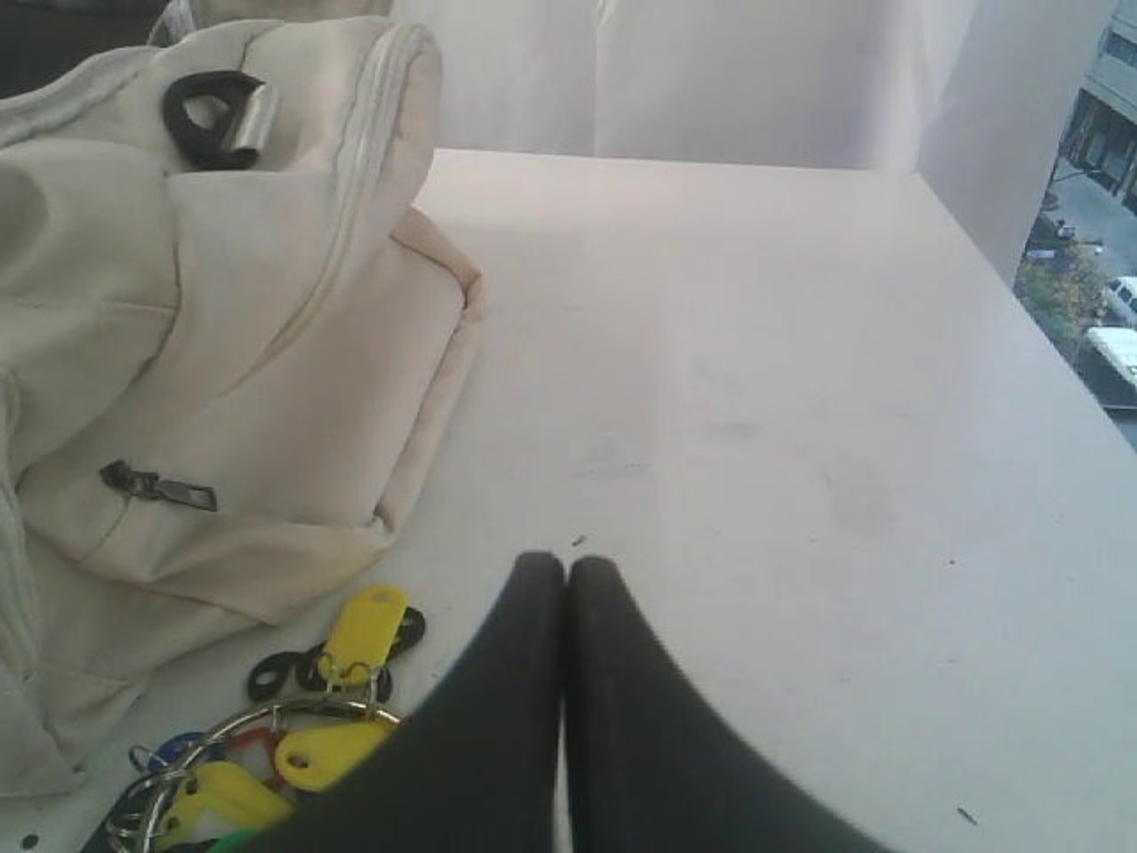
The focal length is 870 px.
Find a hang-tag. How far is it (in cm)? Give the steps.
Location: (365, 631)
Edges: (339, 684), (388, 587)
Span in pixels = sqrt((388 - 339)**2 + (684 - 587)**2) = 109 px
Real span ~ 3.9 cm
Distance = focal length * real span / span in pixels = 870 * 3.9 / 109 = 31.1 cm
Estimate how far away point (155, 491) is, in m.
0.293
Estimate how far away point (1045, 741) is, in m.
0.286
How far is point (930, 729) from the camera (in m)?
0.289
